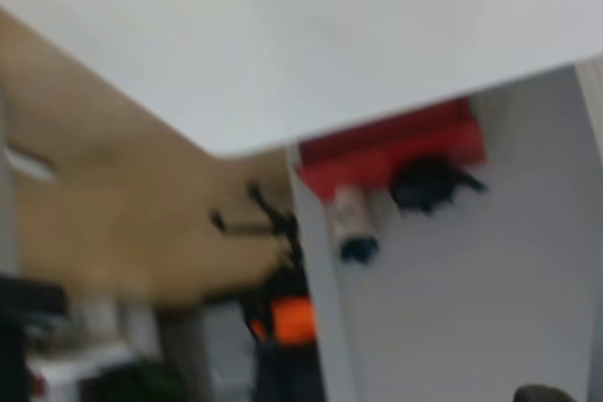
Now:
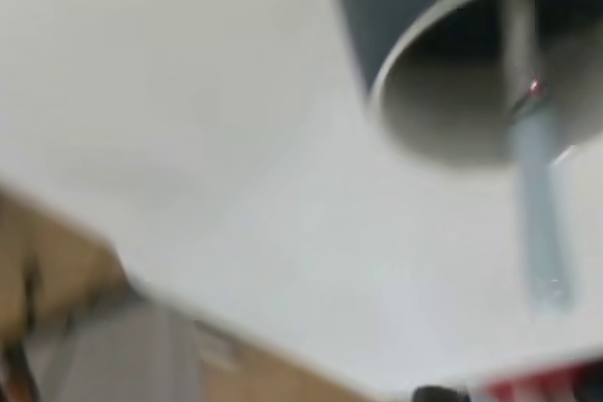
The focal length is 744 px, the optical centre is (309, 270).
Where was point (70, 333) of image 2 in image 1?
out of view
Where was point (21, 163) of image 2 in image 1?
out of view
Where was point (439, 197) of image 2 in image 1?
out of view
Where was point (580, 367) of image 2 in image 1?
[397, 163]
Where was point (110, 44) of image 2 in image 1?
out of view
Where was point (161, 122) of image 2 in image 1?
out of view
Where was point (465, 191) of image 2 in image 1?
out of view
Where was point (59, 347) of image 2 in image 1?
out of view
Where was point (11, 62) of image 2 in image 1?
out of view
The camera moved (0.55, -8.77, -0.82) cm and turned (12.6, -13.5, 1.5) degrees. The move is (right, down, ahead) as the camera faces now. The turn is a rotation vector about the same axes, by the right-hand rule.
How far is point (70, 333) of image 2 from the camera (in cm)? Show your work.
Same point in image 1: out of view, so can't triangulate
Depth ≈ 216.1 cm
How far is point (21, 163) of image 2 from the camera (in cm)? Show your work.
Same point in image 1: out of view, so can't triangulate
Depth ≈ 36.1 cm
